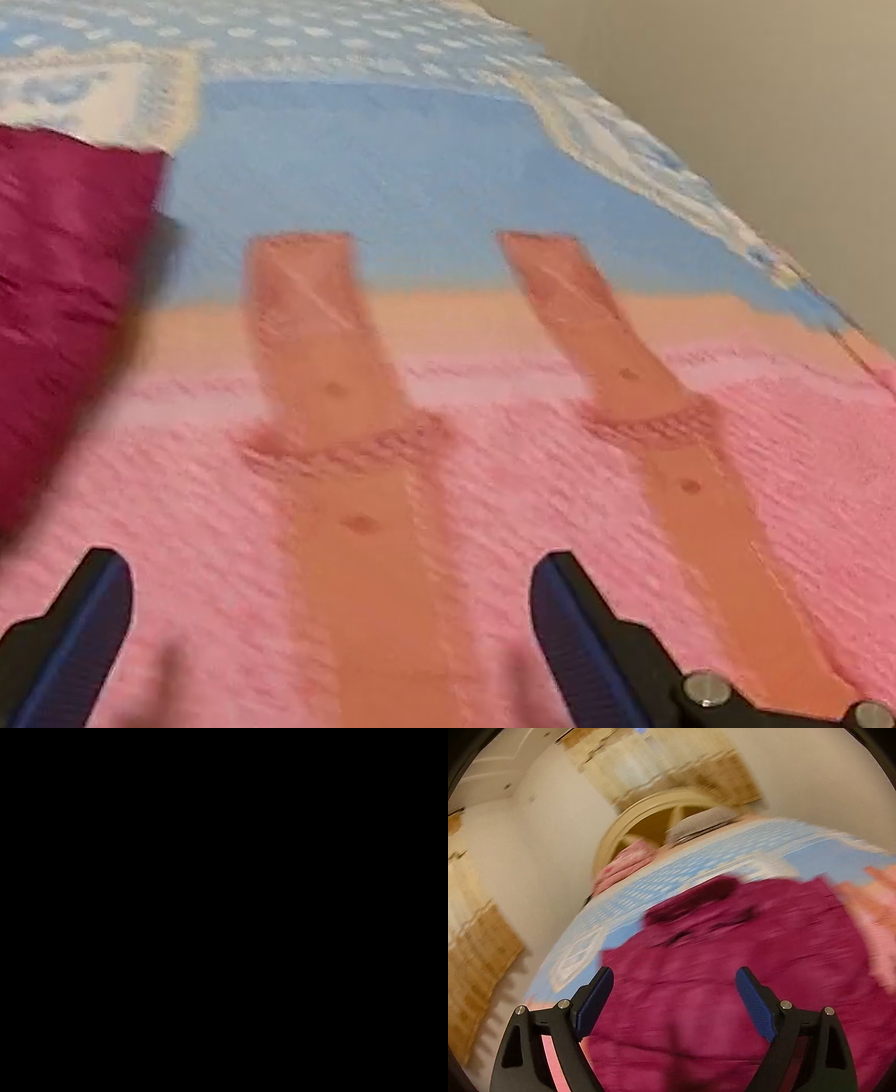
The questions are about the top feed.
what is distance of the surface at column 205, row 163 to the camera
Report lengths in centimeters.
The camera is 31.3 centimeters from the surface at column 205, row 163.

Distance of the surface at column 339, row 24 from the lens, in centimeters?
59.7 centimeters or so.

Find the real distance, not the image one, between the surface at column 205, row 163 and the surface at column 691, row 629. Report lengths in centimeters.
Best guess: 30.7 centimeters.

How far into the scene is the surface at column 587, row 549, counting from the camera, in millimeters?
Looks like 179 millimeters.

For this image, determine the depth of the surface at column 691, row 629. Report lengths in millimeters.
165 millimeters from the camera.

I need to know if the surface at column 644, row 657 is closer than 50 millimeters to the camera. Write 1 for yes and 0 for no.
0

